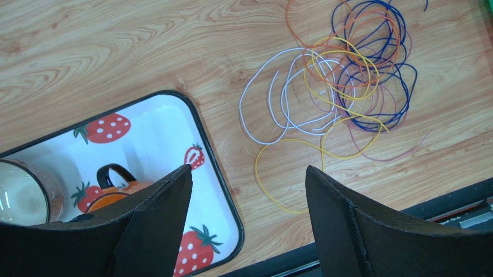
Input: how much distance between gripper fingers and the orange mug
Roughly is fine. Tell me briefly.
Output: About 212 millimetres.
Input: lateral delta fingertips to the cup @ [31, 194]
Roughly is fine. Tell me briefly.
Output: From here, 316 millimetres left.
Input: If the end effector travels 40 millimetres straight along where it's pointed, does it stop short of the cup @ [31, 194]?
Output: Yes.
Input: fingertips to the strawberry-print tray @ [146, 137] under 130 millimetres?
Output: No.
